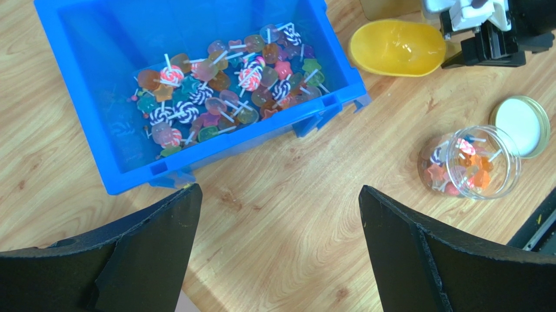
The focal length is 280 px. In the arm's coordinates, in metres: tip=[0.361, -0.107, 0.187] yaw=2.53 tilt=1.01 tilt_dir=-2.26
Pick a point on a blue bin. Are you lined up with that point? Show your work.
Blue bin: pixel (113, 36)
Going straight down, the gripper lands at: (262, 194)
Error right in the image ≈ -0.138 m
Error up in the image ≈ 0.137 m
Image right, in the arm's axes = (cos(yaw), sin(yaw)) = (cos(2.53), sin(2.53)) = (-0.819, 0.574)
Image up, in the arm's axes = (-sin(yaw), cos(yaw)) = (-0.574, -0.819)
Move = error right × image right + error up × image up = -0.138 × (-0.819, 0.574) + 0.137 × (-0.574, -0.819) = (0.034, -0.191) m
Goal = tip + move = (0.361, -0.107) + (0.034, -0.191) = (0.395, -0.298) m
Length of the move = √(0.034² + (-0.191)²) = 0.194 m
Lined up (within 0.02 m)? 0.194 ≥ 0.02, so no
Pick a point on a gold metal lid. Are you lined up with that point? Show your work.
Gold metal lid: pixel (541, 147)
Going straight down, the gripper lands at: (262, 194)
Error right in the image ≈ 0.383 m
Error up in the image ≈ 0.067 m
Image right, in the arm's axes = (cos(yaw), sin(yaw)) = (cos(2.53), sin(2.53)) = (-0.819, 0.574)
Image up, in the arm's axes = (-sin(yaw), cos(yaw)) = (-0.574, -0.819)
Move = error right × image right + error up × image up = 0.383 × (-0.819, 0.574) + 0.067 × (-0.574, -0.819) = (-0.352, 0.165) m
Goal = tip + move = (0.361, -0.107) + (-0.352, 0.165) = (0.009, 0.058) m
Length of the move = √((-0.352)² + 0.165²) = 0.389 m
Lined up (within 0.02 m)? 0.389 ≥ 0.02, so no
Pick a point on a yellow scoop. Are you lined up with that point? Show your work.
Yellow scoop: pixel (396, 47)
Going straight down, the gripper lands at: (262, 194)
Error right in the image ≈ 0.155 m
Error up in the image ≈ 0.176 m
Image right, in the arm's axes = (cos(yaw), sin(yaw)) = (cos(2.53), sin(2.53)) = (-0.819, 0.574)
Image up, in the arm's axes = (-sin(yaw), cos(yaw)) = (-0.574, -0.819)
Move = error right × image right + error up × image up = 0.155 × (-0.819, 0.574) + 0.176 × (-0.574, -0.819) = (-0.228, -0.055) m
Goal = tip + move = (0.361, -0.107) + (-0.228, -0.055) = (0.133, -0.162) m
Length of the move = √((-0.228)² + (-0.055)²) = 0.235 m
Lined up (within 0.02 m)? 0.235 ≥ 0.02, so no
